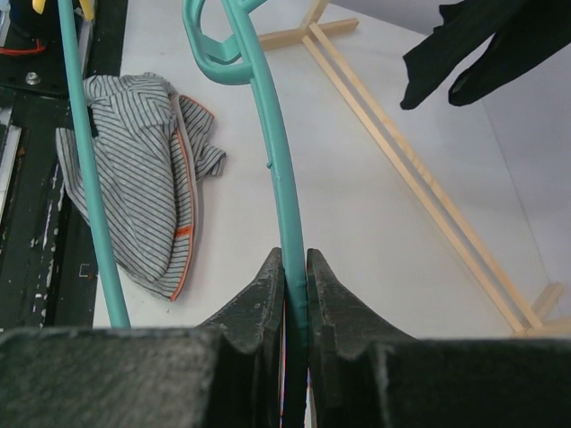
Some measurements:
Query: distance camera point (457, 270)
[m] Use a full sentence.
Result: The estimated depth of point (457, 270) from the camera is 0.572 metres.
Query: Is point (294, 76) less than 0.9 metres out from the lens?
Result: Yes.
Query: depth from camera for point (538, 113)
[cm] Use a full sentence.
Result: Seen from the camera, point (538, 113) lies at a depth of 70.0 centimetres.
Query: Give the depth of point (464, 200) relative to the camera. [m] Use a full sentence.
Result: Looking through the camera, point (464, 200) is about 0.647 metres away.
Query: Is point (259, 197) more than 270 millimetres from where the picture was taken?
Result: Yes.
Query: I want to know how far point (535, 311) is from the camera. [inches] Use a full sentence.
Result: From the lens, point (535, 311) is about 22.9 inches away.
